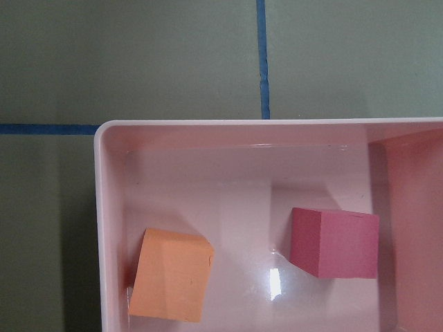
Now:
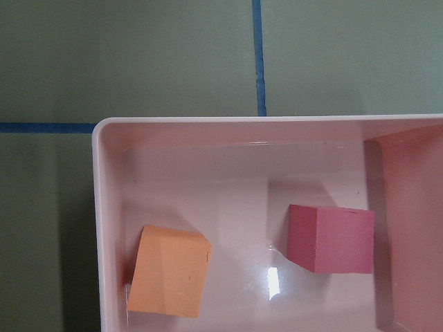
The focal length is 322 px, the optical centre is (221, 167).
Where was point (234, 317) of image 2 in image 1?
[236, 320]
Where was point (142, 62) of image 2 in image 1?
[145, 63]
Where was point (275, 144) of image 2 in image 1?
[278, 146]
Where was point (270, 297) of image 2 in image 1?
[273, 301]
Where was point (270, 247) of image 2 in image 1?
[273, 251]
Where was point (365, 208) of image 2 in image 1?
[370, 212]
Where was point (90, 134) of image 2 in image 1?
[92, 136]
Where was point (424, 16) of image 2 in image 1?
[430, 18]
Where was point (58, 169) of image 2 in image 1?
[60, 171]
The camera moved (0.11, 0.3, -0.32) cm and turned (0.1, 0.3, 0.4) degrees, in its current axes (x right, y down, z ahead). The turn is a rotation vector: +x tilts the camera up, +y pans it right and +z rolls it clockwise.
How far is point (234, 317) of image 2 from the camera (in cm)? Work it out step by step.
Same point in image 1: (236, 320)
Lens distortion: small
With the camera's turn undone = (236, 320) rotated by (-0.1, -0.3, -0.4) degrees = (235, 321)
Disparity in y = 321 - 317 = 4 px, too small to triangulate
Estimated depth ~ 34.2 cm
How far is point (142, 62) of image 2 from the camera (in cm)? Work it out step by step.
Same point in image 1: (145, 63)
Lens distortion: small
With the camera's turn undone = (145, 63) rotated by (-0.1, -0.3, -0.4) degrees = (143, 64)
Disparity in y = 64 - 62 = 2 px, too small to triangulate
Estimated depth ~ 33.7 cm
